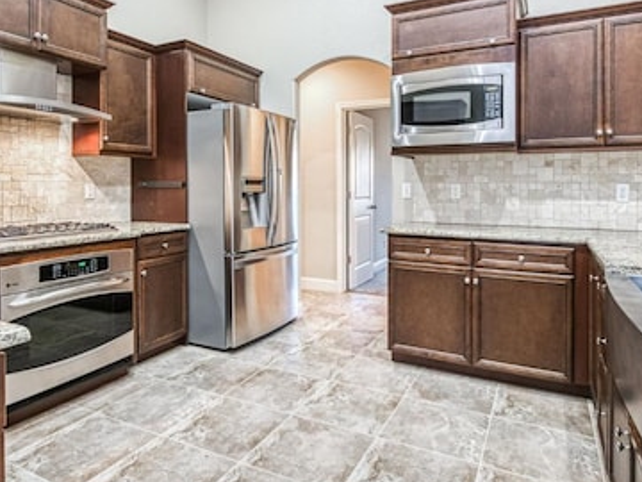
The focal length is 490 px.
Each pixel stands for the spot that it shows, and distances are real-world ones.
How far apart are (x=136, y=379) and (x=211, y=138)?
5.39 feet

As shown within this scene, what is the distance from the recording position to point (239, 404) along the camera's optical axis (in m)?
2.76

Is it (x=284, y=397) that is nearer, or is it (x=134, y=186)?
(x=284, y=397)

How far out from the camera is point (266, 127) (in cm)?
365

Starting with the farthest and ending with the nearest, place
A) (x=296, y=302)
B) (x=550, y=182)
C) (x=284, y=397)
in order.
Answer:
(x=296, y=302)
(x=550, y=182)
(x=284, y=397)

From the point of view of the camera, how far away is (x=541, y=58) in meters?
2.95

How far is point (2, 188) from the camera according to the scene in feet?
9.83

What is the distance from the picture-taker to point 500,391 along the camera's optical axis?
2.94 meters

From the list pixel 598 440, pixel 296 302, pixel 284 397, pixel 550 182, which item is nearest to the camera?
pixel 598 440

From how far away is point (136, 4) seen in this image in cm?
384

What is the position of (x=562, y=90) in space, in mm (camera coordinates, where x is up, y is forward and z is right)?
(918, 2924, 1453)

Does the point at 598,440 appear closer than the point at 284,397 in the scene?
Yes

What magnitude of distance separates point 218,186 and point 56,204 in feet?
3.61

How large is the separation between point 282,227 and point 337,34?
5.65 ft

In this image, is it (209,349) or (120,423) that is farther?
(209,349)

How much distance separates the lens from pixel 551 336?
284 centimetres

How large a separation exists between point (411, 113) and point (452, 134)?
1.05 feet

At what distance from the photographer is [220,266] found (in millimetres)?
3515

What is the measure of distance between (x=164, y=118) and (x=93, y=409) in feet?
6.74

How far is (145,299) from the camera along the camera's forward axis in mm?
3267

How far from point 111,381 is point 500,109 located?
288 centimetres

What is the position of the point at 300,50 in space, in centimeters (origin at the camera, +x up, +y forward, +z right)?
(170, 424, -19)

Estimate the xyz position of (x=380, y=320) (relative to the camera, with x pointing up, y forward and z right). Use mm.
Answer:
(-681, 4439, 521)
